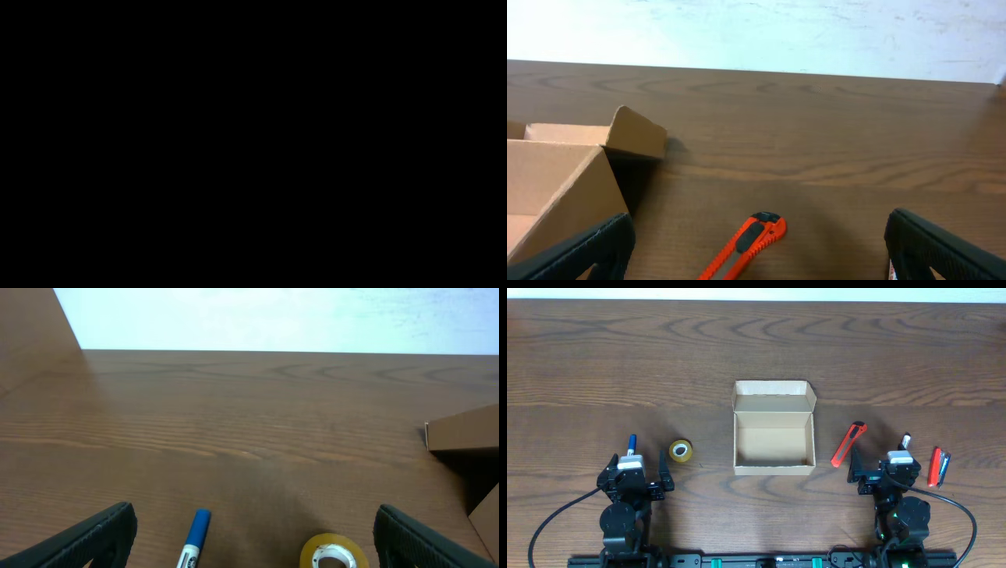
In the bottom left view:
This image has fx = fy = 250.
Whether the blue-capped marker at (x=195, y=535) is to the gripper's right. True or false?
false
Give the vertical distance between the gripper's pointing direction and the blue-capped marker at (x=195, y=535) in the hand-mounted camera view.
down by 4.8 inches
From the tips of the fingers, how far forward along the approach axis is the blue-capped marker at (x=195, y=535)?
approx. 3.8 inches
